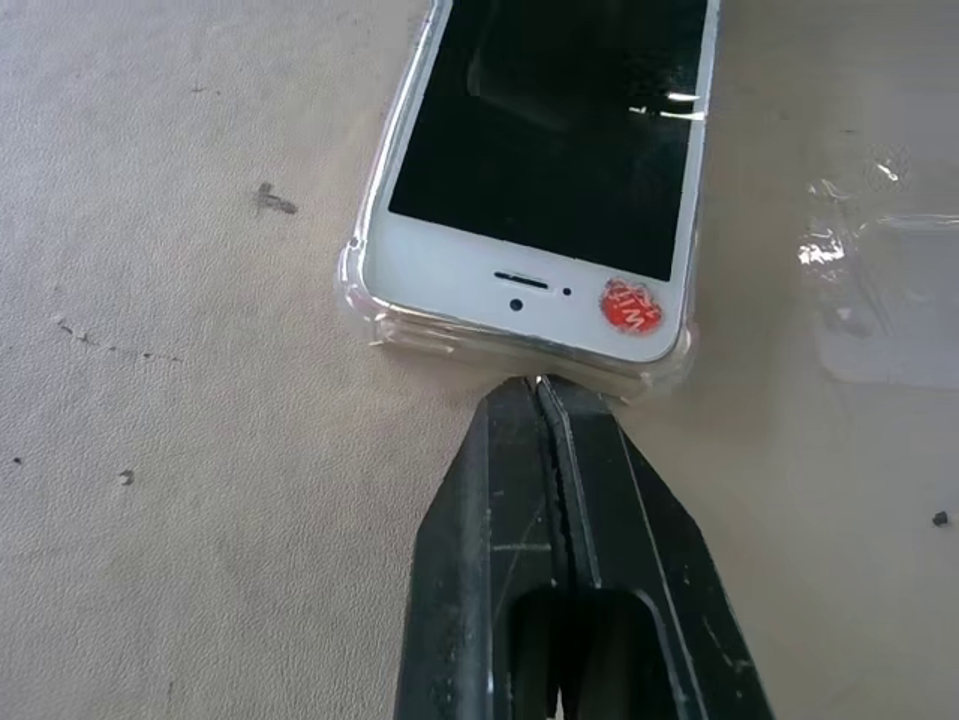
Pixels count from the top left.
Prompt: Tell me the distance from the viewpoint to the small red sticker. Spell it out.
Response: four inches

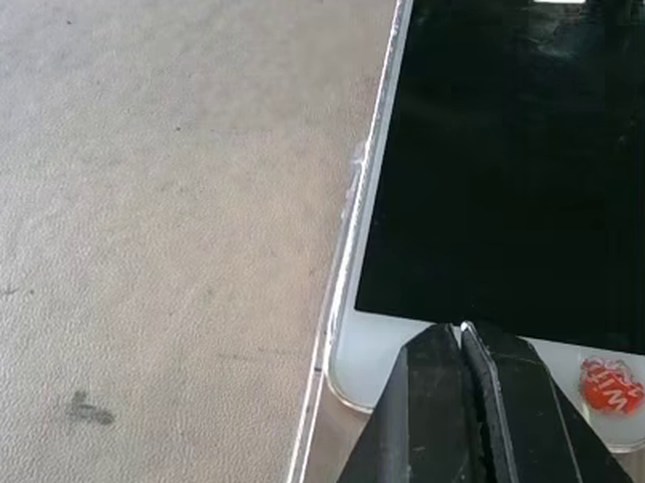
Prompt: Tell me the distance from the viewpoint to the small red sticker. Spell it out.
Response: four inches

